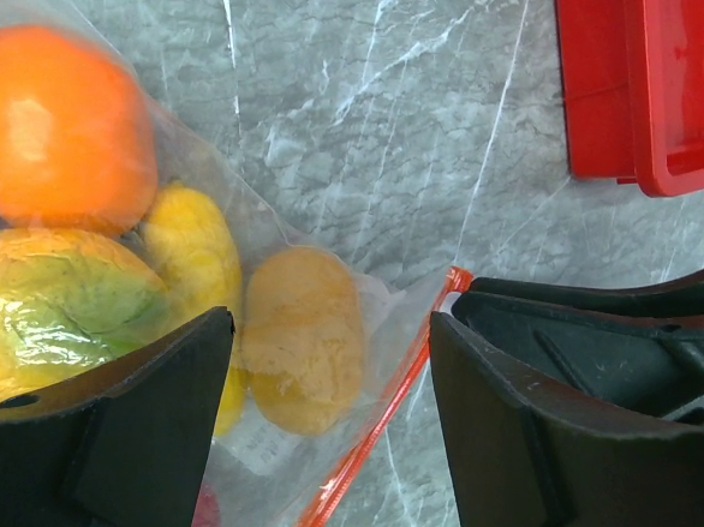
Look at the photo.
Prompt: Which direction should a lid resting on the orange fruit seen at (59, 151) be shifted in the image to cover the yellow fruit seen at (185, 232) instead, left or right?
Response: right

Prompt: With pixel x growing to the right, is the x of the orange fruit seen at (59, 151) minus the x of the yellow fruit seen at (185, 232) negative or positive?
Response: negative

